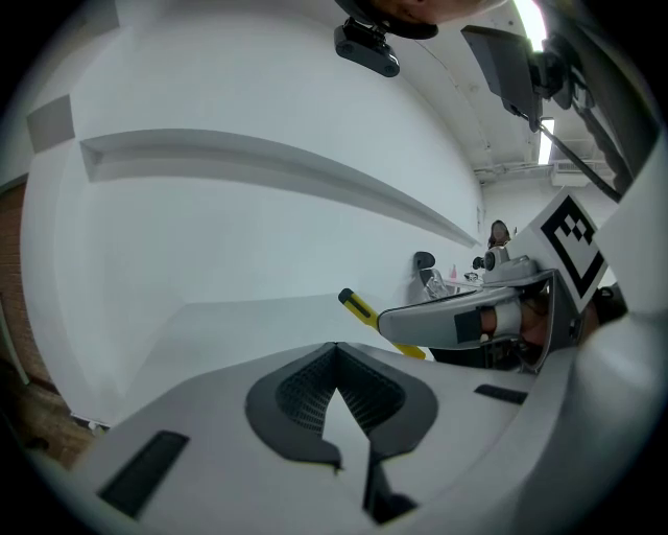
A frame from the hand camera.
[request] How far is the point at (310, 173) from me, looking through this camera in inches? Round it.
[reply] About 30 inches
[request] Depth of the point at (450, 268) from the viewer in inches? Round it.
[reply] About 73 inches
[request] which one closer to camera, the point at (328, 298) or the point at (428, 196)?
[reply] The point at (328, 298)
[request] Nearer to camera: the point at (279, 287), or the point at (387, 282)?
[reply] The point at (279, 287)
